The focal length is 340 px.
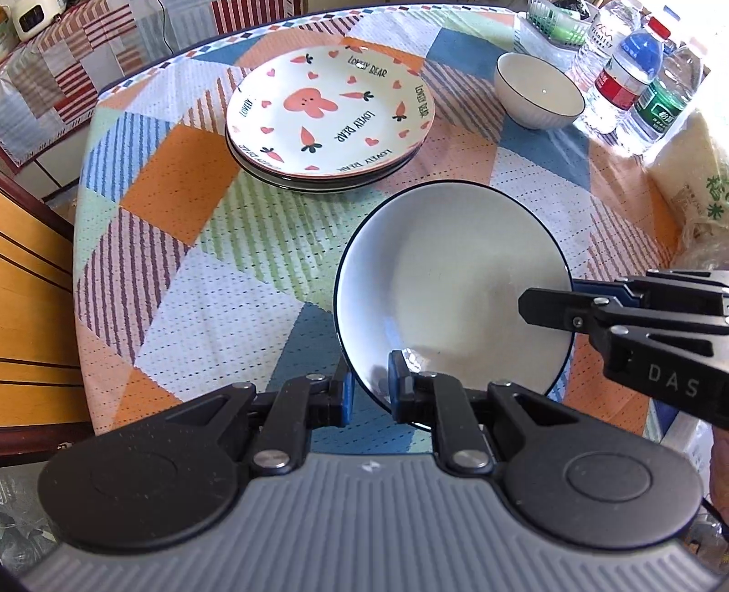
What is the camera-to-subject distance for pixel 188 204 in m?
0.296

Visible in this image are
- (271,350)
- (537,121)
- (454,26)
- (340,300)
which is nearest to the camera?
(340,300)

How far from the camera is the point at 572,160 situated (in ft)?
1.133

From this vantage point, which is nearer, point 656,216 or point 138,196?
point 138,196

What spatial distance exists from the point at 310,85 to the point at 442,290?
28.7 centimetres

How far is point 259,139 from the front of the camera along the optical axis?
0.289 m

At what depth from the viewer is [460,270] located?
0.552 ft

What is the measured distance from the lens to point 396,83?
31.9 cm

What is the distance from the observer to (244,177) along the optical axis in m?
0.308

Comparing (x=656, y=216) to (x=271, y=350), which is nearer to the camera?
(x=271, y=350)

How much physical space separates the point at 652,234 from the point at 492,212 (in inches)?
13.52

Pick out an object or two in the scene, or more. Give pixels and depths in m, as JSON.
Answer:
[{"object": "green basket", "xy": [553, 20], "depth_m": 0.331}, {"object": "patchwork tablecloth", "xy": [218, 291], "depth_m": 0.269}, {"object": "white bowl", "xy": [455, 291], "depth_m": 0.169}]

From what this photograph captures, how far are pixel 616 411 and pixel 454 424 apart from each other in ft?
0.971

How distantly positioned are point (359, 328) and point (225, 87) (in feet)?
1.268

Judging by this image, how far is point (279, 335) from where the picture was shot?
0.854 feet

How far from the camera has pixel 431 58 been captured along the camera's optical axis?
39.3cm

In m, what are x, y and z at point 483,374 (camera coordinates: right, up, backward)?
(0.058, -0.047, -0.160)

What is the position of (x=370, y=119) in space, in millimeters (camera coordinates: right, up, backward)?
(2, 159, -311)
